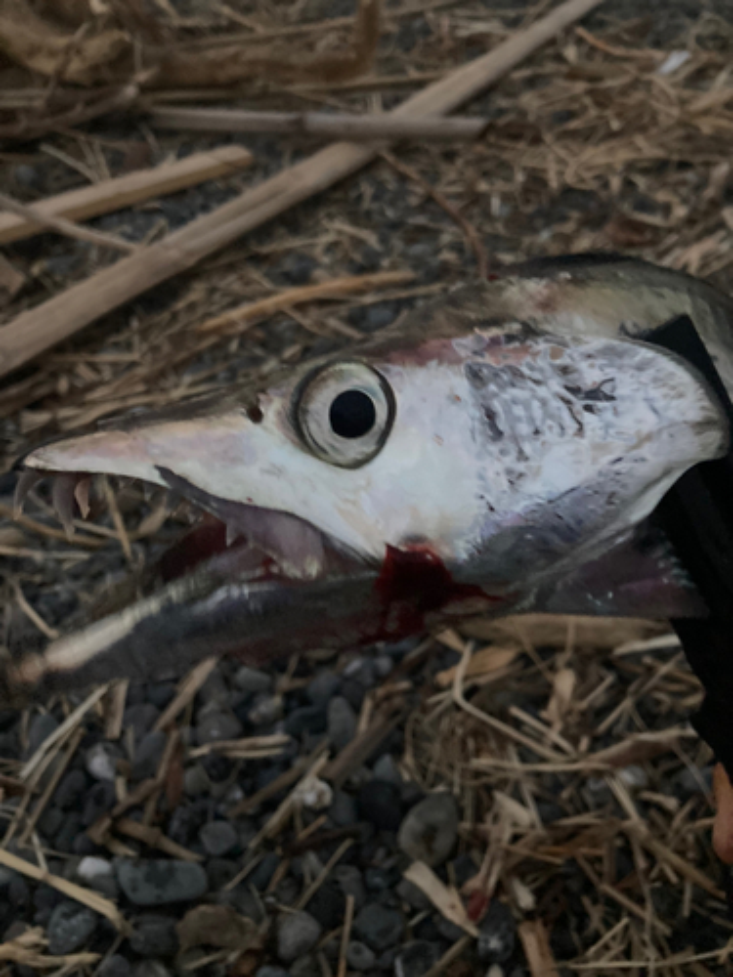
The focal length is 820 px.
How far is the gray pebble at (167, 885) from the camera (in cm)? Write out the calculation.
Edges: (118, 882), (207, 882)
Physical span ≈ 3.2 cm
Span in pixels = 207 - 118 = 89 px
Depth = focal length · physical span / span in pixels = 820 · 3.2 / 89 = 29.5 cm
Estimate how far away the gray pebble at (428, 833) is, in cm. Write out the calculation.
Edges: (430, 793), (430, 866)
Physical span ≈ 2.7 cm
Span in pixels = 866 - 793 = 73 px
Depth = focal length · physical span / span in pixels = 820 · 2.7 / 73 = 30.3 cm
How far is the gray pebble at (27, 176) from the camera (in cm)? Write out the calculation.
Edges: (11, 176), (40, 176)
Physical span ≈ 2.2 cm
Span in pixels = 40 - 11 = 29 px
Depth = focal length · physical span / span in pixels = 820 · 2.2 / 29 = 62.2 cm
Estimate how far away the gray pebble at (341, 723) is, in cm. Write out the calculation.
Edges: (339, 696), (339, 750)
Physical span ≈ 2.2 cm
Span in pixels = 750 - 696 = 54 px
Depth = focal length · physical span / span in pixels = 820 · 2.2 / 54 = 33.4 cm
